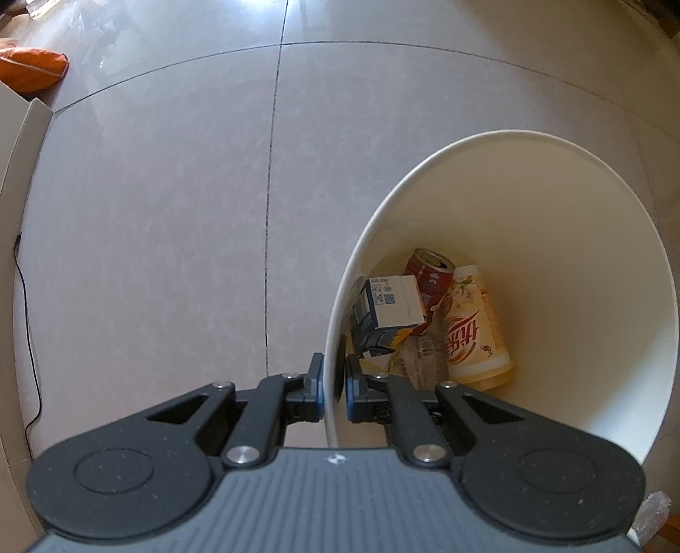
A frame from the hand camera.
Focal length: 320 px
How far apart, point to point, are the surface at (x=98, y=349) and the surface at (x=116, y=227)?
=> ~17.9 centimetres
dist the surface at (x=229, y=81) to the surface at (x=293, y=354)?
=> ~42.0 centimetres
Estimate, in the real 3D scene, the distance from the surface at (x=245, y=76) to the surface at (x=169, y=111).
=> ~13.1 centimetres
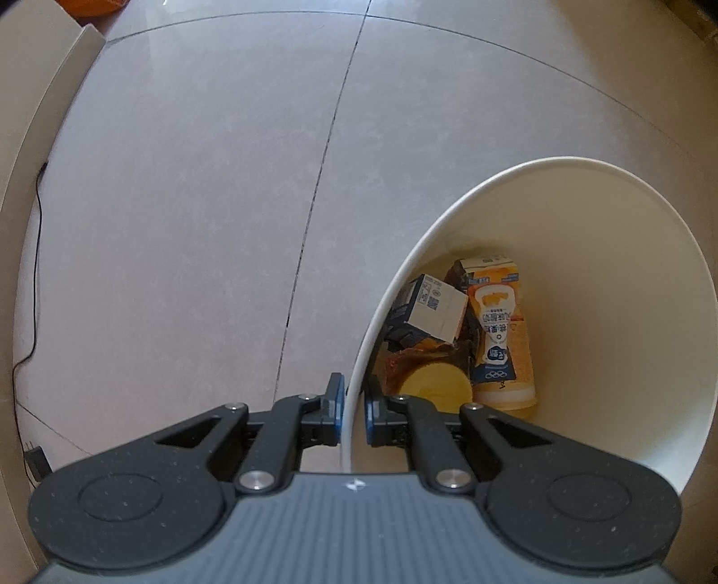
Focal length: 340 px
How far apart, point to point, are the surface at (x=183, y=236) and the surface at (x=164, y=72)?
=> ~29.4 centimetres
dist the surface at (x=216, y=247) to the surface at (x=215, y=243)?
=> ~0.6 centimetres
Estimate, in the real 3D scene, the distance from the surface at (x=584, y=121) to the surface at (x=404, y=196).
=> ~35.8 centimetres
